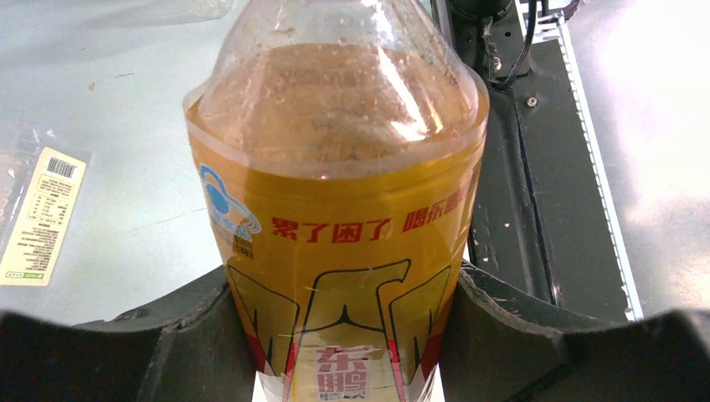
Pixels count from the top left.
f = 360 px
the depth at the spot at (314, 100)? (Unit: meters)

0.062 meters

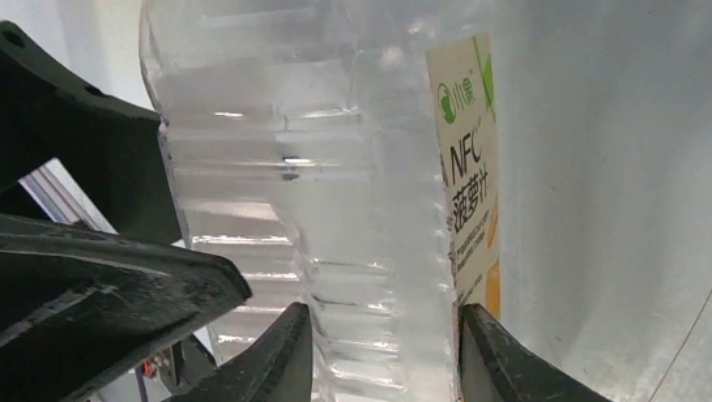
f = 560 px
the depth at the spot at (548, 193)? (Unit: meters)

0.169 meters

